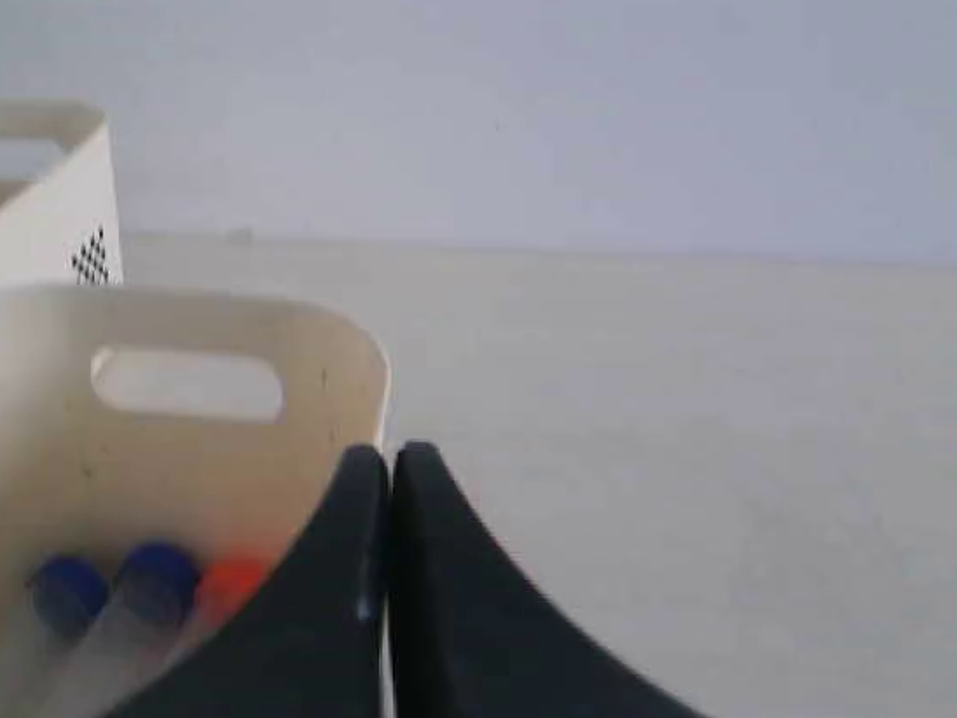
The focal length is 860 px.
Q: The gripper should point straight at the blue cap at (70,591). How far must it move in each in-plane direction? No need to be exact.
A: left by 13 cm; down by 18 cm
Q: Find the depth of the blue cap at (70,591). No need to be exact.
A: 36 cm
